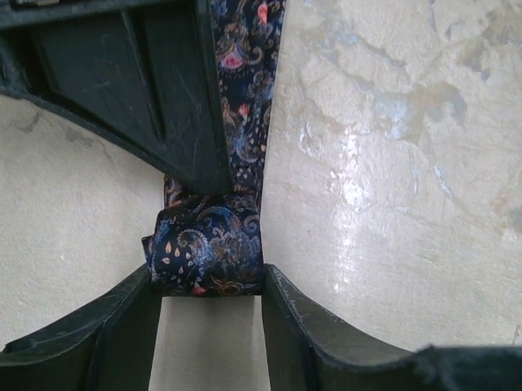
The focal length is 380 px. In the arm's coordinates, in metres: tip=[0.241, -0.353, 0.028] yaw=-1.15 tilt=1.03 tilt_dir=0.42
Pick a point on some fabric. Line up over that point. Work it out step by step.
Fabric: pixel (202, 247)
Spot straight below the gripper: (210, 271)
Gap right in the picture ~ -0.002 m
Gap up in the picture ~ 0.008 m
Picture right, in the arm's axes = (cos(yaw), sin(yaw)) = (cos(-1.15), sin(-1.15)) = (0.408, -0.913)
Picture up, in the arm's axes = (-sin(yaw), cos(yaw)) = (0.913, 0.408)
Move = gap right * picture right + gap up * picture up = -0.002 * (0.408, -0.913) + 0.008 * (0.913, 0.408) = (0.006, 0.005) m
Target = tip + move = (0.241, -0.353) + (0.006, 0.005) = (0.247, -0.348) m
Distance to move = sqrt(0.006**2 + 0.005**2) = 0.008 m
Lined up to begin with (within 0.02 m)? 0.008 < 0.02, so yes
